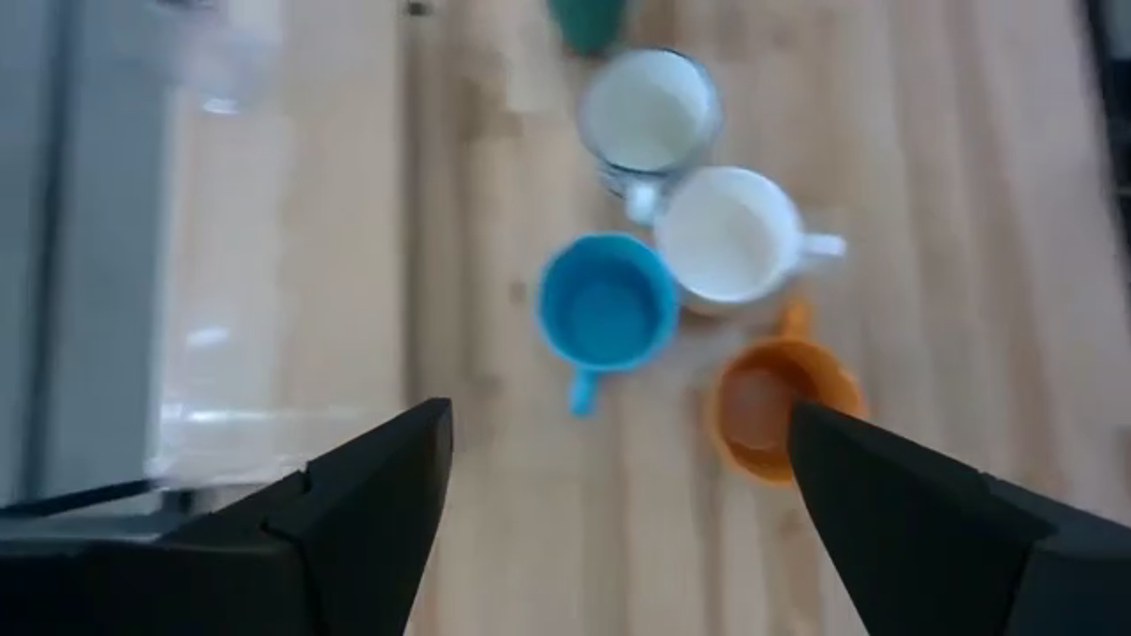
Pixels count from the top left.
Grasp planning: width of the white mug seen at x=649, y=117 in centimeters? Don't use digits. Eight centimetres
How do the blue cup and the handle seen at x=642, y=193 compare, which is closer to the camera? The handle
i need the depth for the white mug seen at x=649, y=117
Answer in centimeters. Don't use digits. Thirty-seven centimetres
